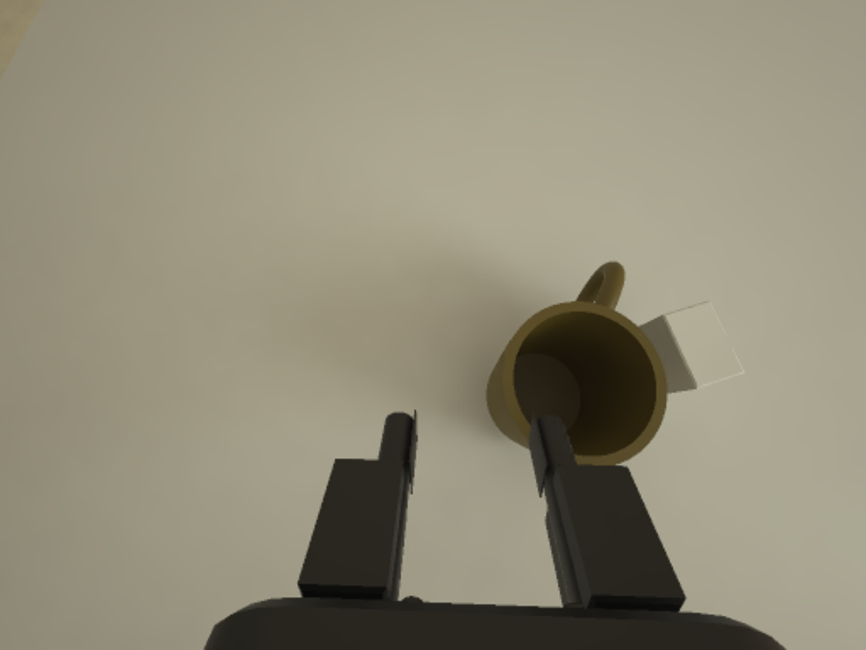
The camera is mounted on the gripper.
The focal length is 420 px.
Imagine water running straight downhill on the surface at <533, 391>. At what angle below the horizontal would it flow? About 0°
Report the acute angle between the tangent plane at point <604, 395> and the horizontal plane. About 85°
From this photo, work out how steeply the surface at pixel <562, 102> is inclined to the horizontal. About 0°
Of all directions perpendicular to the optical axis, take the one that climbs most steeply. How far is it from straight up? About 75°
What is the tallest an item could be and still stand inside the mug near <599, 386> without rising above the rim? About 7.4 centimeters
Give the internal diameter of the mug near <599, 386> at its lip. About 6.3 centimeters
